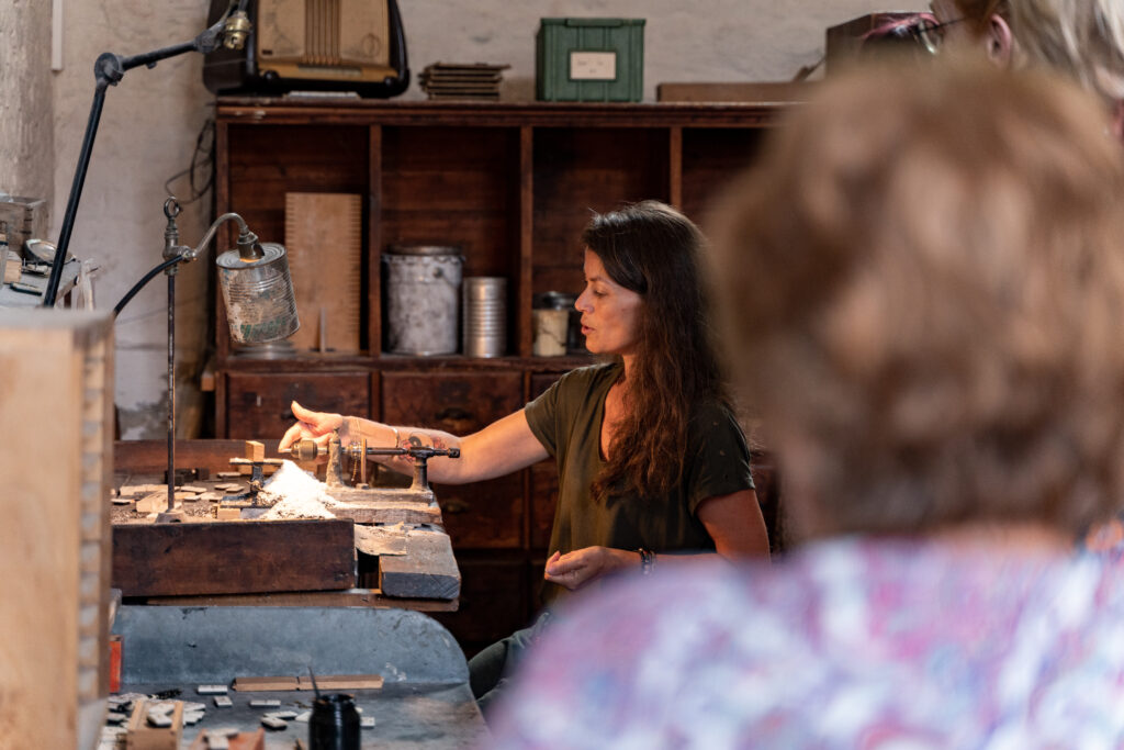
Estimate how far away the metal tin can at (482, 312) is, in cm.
428.9
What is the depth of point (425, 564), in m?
2.090
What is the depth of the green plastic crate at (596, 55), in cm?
414.5
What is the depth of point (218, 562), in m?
2.039
